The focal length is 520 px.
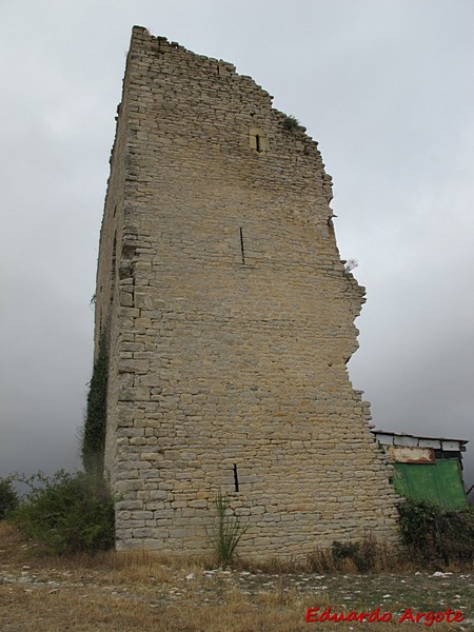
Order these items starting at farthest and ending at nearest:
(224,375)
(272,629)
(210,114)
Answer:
(210,114)
(224,375)
(272,629)

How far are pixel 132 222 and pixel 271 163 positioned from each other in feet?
12.4

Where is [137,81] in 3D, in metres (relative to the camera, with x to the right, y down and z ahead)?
(-2.14, -5.04, 11.27)

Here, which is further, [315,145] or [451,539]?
[315,145]

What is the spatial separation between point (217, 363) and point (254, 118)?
6.10 metres

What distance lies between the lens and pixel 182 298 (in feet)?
32.2

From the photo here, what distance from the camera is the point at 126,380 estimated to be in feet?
29.0

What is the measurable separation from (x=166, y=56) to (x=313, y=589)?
1092 cm

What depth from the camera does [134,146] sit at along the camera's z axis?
35.0 feet

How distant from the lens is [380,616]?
549 centimetres

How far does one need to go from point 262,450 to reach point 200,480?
4.11 feet

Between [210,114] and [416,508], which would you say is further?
[210,114]

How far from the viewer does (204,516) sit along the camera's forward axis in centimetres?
831

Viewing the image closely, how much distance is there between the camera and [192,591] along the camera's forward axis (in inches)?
251

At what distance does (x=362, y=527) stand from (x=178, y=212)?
22.4ft

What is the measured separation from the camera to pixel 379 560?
28.5 ft

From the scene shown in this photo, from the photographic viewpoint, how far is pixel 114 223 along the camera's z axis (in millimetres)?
12492

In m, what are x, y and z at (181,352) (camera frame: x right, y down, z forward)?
(-0.99, 0.65, 9.37)

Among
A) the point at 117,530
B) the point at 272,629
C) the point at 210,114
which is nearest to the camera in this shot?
the point at 272,629

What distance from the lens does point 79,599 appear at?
219 inches

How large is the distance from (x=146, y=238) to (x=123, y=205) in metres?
0.90

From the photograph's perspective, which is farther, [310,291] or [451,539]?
[310,291]

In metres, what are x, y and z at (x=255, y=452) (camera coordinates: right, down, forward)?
(0.32, 2.37, 9.09)
